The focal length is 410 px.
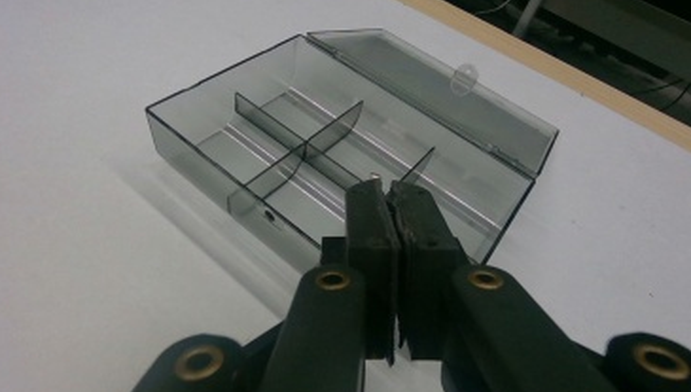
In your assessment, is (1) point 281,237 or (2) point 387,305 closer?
(2) point 387,305

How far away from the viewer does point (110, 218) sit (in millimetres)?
221

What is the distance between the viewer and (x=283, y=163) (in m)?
0.238

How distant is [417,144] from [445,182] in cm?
3.4

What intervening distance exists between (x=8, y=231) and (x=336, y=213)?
169 millimetres

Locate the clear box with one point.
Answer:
[347, 142]

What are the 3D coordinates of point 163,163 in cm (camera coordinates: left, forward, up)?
(11.0, 25.0, 2.0)

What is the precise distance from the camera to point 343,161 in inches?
10.82

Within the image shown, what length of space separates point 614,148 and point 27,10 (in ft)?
1.592

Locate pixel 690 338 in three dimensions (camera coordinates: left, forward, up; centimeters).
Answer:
(-20.4, 24.1, -8.4)

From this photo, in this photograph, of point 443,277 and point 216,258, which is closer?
point 443,277

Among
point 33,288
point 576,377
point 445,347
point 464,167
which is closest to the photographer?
point 576,377

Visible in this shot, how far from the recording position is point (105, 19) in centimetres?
32.7

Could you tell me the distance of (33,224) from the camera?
0.693 ft

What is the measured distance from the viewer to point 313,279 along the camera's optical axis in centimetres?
7.2

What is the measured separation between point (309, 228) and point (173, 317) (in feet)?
0.276

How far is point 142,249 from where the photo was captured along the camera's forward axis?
0.214 meters

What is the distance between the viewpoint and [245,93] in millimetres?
273
